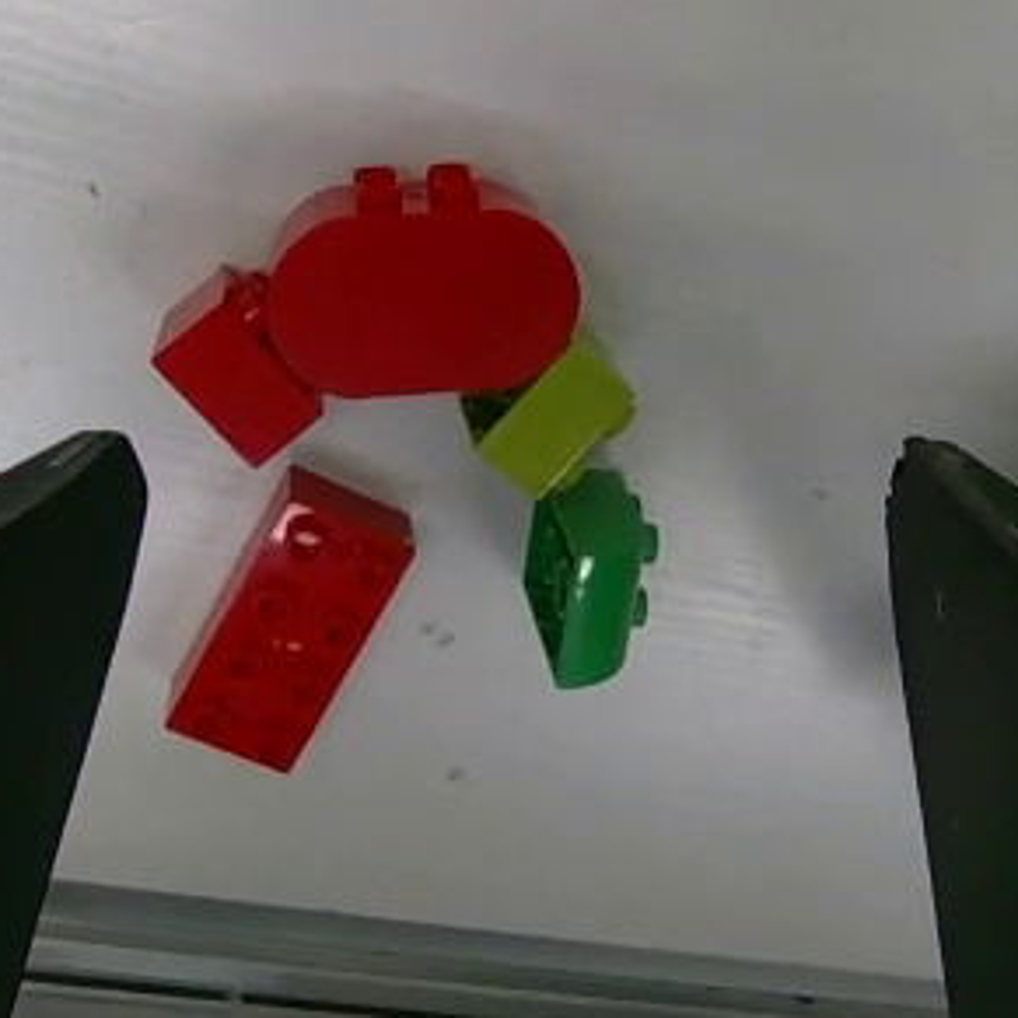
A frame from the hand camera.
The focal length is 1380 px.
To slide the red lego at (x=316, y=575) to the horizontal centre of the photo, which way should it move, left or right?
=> right
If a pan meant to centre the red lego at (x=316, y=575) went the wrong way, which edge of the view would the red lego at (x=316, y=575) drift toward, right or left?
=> left
